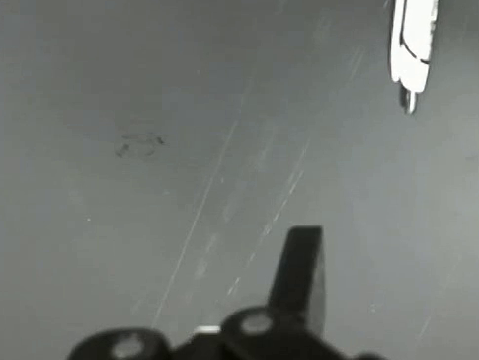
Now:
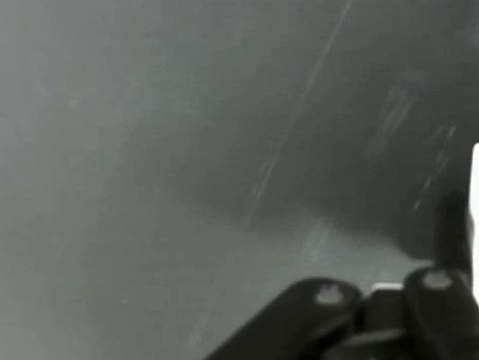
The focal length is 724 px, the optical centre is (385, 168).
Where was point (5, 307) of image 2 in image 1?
[121, 75]
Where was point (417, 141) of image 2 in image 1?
out of view
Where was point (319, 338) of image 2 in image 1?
on the gripper
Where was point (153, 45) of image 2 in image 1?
out of view
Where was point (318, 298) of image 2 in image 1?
on the gripper
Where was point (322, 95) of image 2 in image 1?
out of view
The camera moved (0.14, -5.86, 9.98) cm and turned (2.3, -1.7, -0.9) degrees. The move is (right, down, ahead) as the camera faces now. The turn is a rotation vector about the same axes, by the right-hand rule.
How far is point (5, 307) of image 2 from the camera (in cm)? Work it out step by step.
Same point in image 1: (121, 75)
Lens distortion: small
Without the rotation = (121, 75) rotated by (-2.3, 1.7, 0.9) degrees = (147, 101)
Disparity in y = 101 - 307 = -206 px
Pixels from centre = 101 - 168 = -67 px
Depth = (focal length * move down - pixels from centre * move ahead) / disparity = (724 * (-5.86) - (-67) * 9.98) / (-206) = (-4242.64 - (-668.66)) / (-206) = -3573.98 / (-206) = 17.3 cm
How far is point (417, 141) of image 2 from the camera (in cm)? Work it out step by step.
Same point in image 1: out of view, so can't triangulate
Depth: about 16.4 cm
